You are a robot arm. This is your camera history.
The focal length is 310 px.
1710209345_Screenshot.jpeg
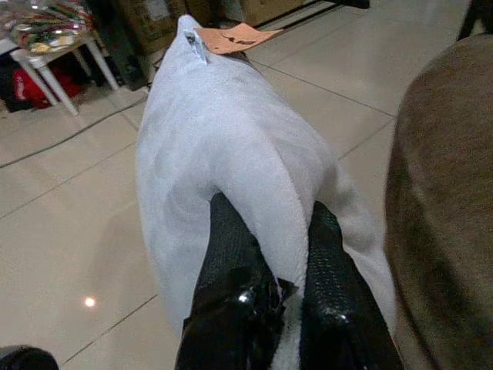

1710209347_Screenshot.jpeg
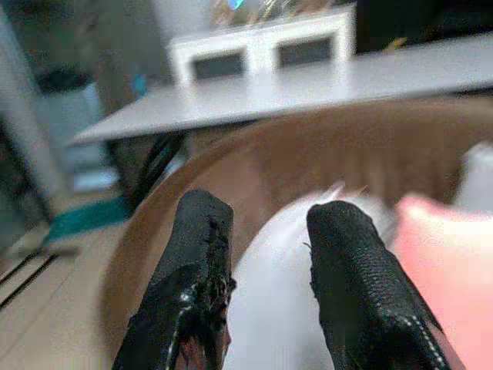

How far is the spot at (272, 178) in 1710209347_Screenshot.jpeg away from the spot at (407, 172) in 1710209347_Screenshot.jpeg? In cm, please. 21.5 centimetres
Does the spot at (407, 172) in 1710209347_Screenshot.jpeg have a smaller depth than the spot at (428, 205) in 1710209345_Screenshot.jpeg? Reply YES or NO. NO
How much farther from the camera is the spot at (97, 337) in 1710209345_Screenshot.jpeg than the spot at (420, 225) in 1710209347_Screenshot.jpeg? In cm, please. 37.0 centimetres
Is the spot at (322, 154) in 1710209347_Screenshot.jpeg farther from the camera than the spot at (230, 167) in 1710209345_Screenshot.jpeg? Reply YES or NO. YES
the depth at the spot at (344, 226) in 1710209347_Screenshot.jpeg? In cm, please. 7.7 centimetres
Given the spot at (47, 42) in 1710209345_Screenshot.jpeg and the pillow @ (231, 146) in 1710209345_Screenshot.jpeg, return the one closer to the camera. the pillow @ (231, 146) in 1710209345_Screenshot.jpeg
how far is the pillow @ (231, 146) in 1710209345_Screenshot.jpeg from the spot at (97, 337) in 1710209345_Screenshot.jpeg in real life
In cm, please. 73.4 centimetres
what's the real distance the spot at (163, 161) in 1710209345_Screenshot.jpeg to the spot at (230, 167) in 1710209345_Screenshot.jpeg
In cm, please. 6.5 centimetres
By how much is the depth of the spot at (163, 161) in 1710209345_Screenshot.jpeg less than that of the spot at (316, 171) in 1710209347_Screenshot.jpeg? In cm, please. 39.0 centimetres
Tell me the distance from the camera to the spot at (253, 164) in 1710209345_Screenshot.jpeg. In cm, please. 7.0 centimetres
